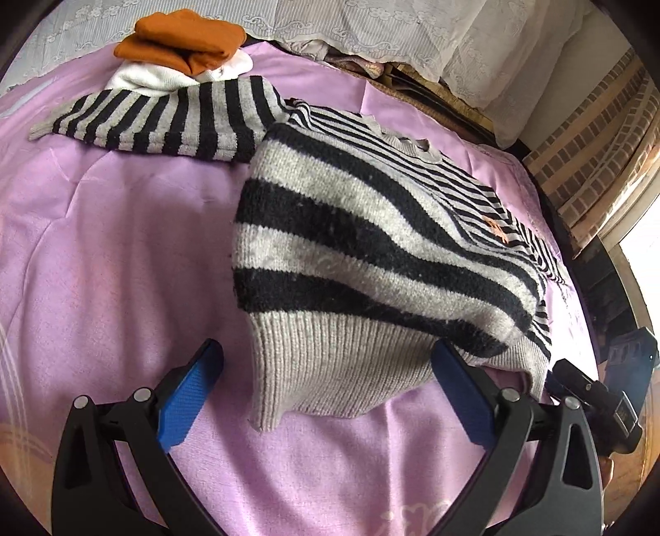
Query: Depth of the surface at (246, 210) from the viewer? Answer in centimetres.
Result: Its depth is about 7.4 centimetres.
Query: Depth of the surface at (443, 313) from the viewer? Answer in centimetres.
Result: Its depth is about 10.1 centimetres.
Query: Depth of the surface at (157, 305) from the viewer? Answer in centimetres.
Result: Its depth is about 10.3 centimetres.
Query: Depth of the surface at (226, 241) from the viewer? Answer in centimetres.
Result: Its depth is about 14.1 centimetres.
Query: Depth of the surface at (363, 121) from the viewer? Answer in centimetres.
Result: Its depth is about 33.5 centimetres.
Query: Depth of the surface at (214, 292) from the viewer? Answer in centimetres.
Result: Its depth is about 12.1 centimetres.
